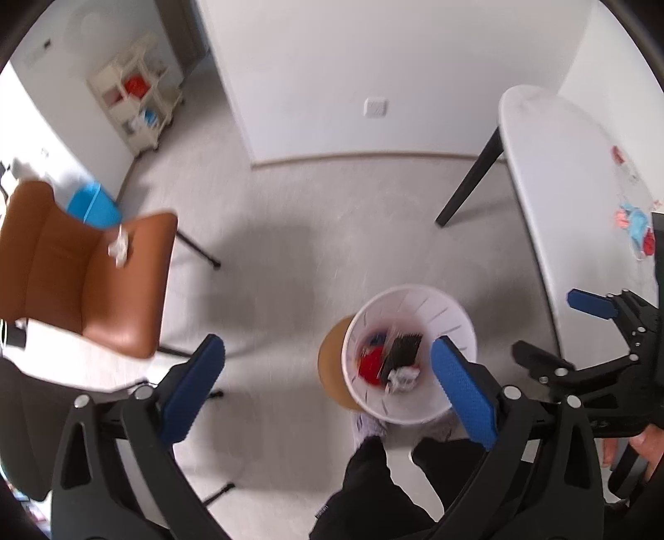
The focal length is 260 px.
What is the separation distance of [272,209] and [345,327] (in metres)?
0.738

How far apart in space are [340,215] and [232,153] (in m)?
0.805

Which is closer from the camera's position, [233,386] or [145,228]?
[145,228]

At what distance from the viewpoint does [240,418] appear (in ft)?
2.799

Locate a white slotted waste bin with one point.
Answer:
(461, 328)

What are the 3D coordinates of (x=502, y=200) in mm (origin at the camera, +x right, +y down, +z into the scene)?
(1006, -403, 1176)

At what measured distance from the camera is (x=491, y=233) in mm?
1100

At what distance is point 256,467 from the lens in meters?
0.773

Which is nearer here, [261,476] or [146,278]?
[146,278]

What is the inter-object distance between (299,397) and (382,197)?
38.06 inches

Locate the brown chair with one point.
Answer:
[83, 274]

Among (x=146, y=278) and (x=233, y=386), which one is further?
(x=233, y=386)

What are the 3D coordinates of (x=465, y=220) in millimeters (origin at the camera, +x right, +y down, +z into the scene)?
(692, -252, 1130)

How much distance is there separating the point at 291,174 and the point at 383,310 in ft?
3.216

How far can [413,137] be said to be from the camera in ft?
3.787

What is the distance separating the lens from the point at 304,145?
1.186 m

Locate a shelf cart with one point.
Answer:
[133,104]

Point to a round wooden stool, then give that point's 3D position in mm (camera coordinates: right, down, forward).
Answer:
[332,370], at (15, 266, 647)

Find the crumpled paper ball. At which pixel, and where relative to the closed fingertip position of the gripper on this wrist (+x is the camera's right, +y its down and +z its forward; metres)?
(401, 378), offset (0.173, 0.217, 0.413)

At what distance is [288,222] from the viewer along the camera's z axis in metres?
1.154

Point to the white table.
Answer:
(581, 187)

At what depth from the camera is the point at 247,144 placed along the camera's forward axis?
113.4 centimetres

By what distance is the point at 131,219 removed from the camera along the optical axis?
123.7 cm
